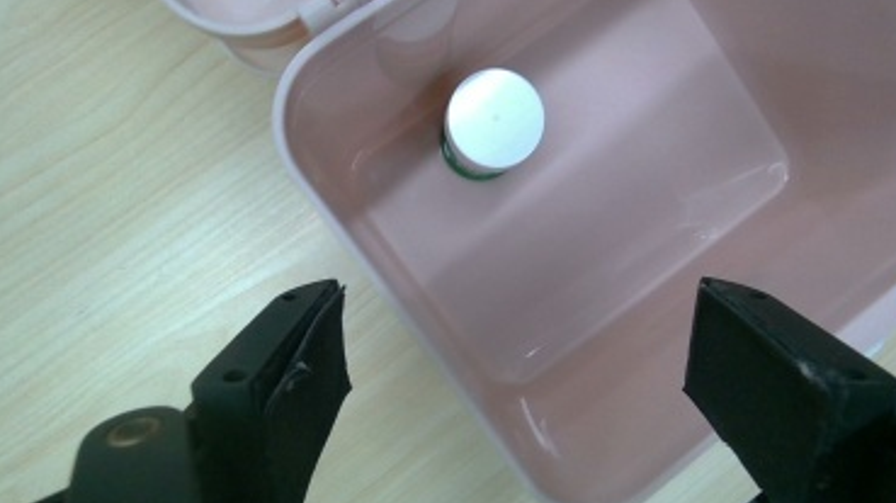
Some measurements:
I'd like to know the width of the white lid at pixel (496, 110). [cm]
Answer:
Around 4.1 cm across.
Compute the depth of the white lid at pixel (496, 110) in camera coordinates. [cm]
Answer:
Somewhere near 21.5 cm.
